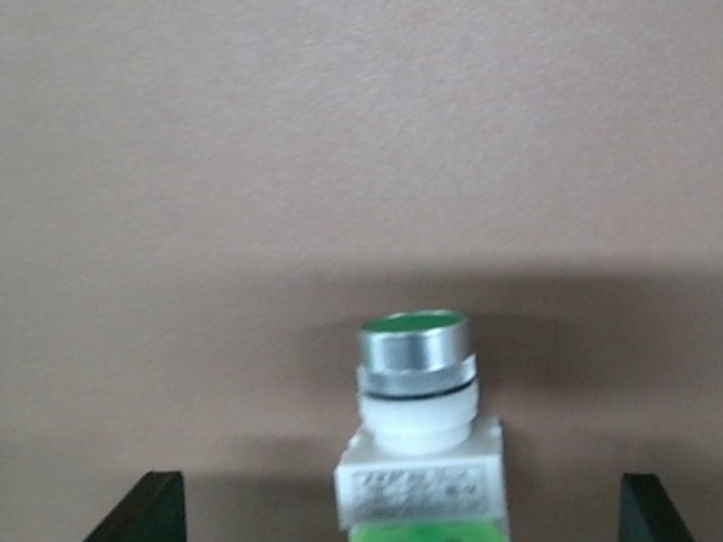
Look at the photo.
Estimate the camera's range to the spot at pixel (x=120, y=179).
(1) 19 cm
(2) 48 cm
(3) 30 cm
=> (1) 19 cm
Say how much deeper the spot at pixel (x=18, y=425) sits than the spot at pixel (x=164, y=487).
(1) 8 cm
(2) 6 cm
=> (2) 6 cm
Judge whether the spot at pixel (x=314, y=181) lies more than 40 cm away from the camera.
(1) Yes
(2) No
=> (2) No
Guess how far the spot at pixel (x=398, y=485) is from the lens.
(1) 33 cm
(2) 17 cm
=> (2) 17 cm
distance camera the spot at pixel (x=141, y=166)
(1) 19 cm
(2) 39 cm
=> (1) 19 cm
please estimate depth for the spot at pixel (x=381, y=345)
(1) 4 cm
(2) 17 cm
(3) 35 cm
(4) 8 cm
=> (2) 17 cm
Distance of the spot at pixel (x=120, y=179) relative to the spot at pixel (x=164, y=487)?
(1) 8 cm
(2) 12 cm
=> (1) 8 cm
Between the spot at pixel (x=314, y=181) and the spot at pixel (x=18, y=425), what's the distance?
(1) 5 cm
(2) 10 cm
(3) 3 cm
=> (2) 10 cm
